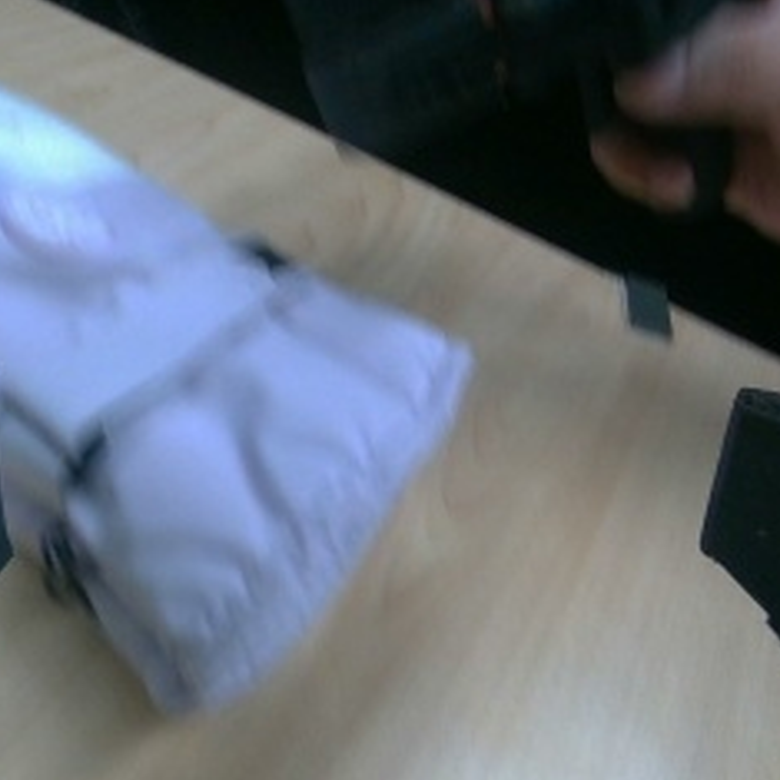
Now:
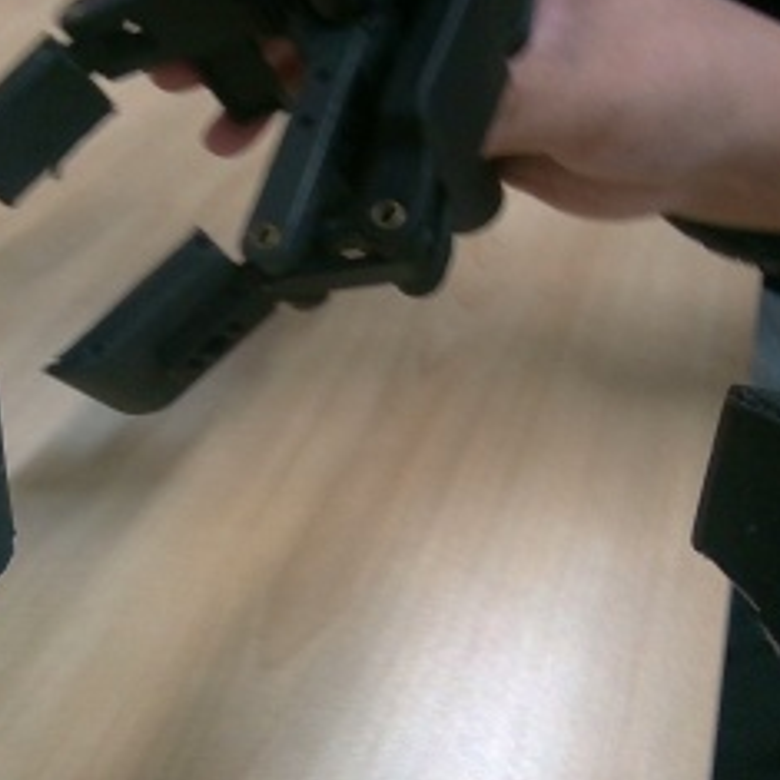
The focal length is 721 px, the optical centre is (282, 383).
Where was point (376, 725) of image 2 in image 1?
out of view
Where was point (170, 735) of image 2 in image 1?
out of view
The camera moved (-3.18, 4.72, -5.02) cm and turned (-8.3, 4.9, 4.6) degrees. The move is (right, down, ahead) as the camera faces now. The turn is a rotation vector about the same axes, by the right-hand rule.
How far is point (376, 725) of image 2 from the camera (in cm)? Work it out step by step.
Same point in image 1: out of view, so can't triangulate
Estimated depth: about 19.4 cm
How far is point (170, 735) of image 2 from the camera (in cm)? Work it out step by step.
Same point in image 1: out of view, so can't triangulate
Estimated depth: about 18.3 cm
